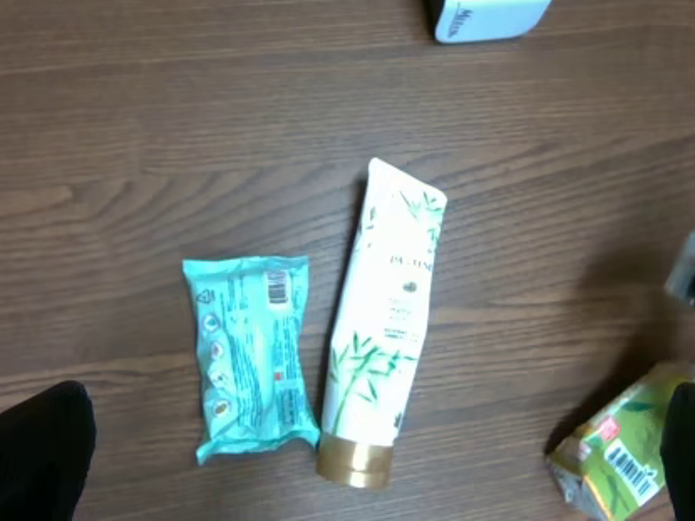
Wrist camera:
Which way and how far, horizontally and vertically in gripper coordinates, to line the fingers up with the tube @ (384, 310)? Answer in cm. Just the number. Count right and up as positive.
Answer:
(1.0, -14.2)
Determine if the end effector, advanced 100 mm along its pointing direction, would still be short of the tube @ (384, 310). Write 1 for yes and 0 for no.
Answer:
1
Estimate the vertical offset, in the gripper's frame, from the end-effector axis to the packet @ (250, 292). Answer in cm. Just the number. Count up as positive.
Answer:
-13.2
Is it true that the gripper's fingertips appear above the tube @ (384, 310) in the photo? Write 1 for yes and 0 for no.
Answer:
0
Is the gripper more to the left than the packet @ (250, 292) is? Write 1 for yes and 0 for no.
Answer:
0
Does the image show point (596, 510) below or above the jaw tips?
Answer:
below
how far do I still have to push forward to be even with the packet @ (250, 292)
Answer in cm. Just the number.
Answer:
23.8
